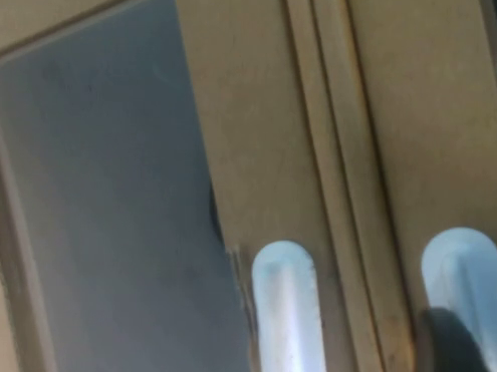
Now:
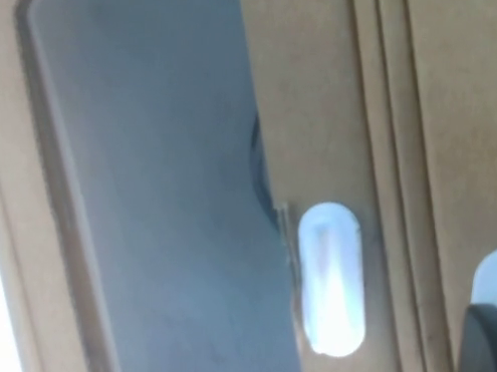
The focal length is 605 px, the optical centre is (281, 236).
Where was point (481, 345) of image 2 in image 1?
on the gripper
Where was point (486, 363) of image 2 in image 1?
on the gripper
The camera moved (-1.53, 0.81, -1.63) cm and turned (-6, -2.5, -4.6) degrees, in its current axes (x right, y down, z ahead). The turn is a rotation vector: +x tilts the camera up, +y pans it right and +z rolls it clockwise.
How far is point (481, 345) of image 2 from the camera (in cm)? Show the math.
In image 1: it moves with the camera, so can't triangulate
Estimated depth ~ 10.6 cm
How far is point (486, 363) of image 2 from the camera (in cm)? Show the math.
In image 1: it moves with the camera, so can't triangulate
Estimated depth ~ 10.0 cm
